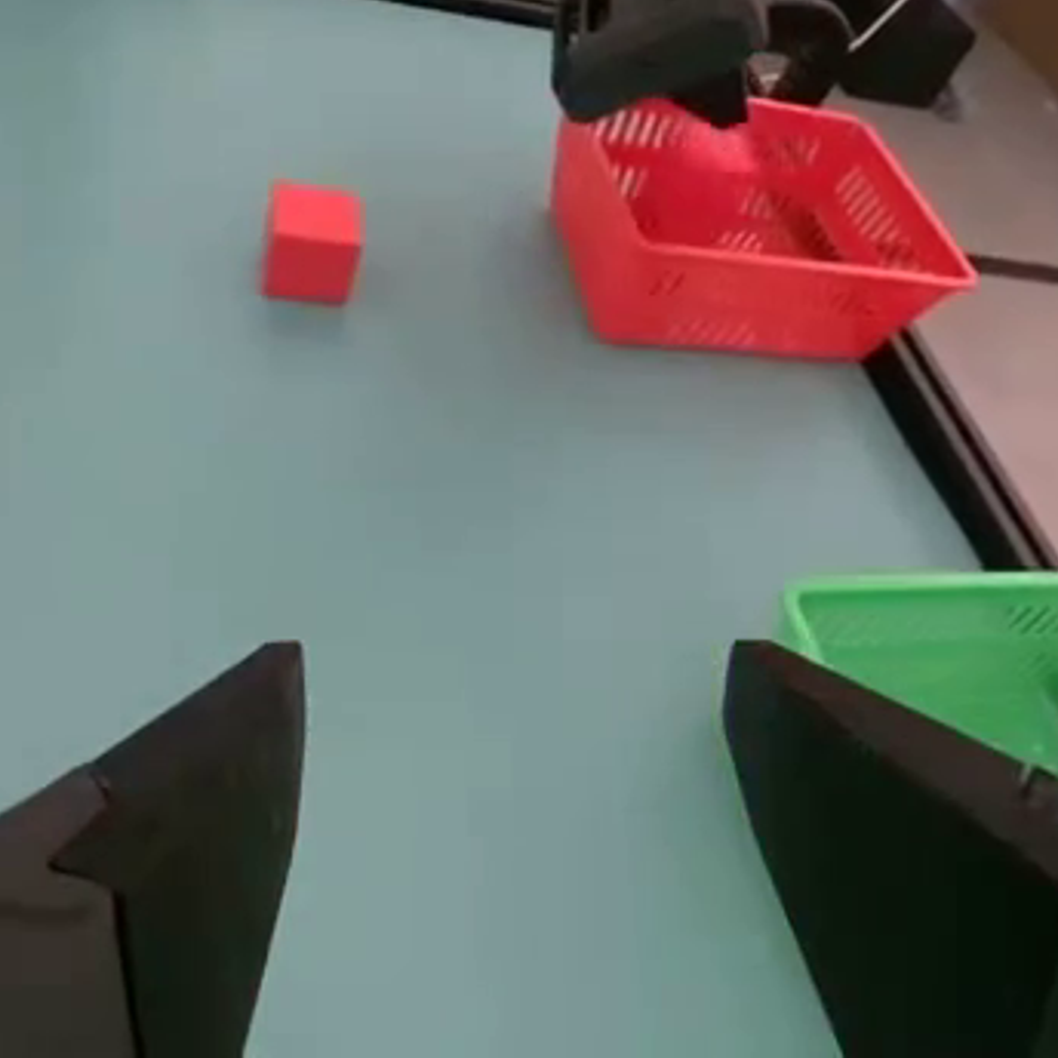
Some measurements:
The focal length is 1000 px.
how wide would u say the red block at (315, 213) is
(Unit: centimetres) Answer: 3.1
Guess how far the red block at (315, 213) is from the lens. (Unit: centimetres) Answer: 33.9
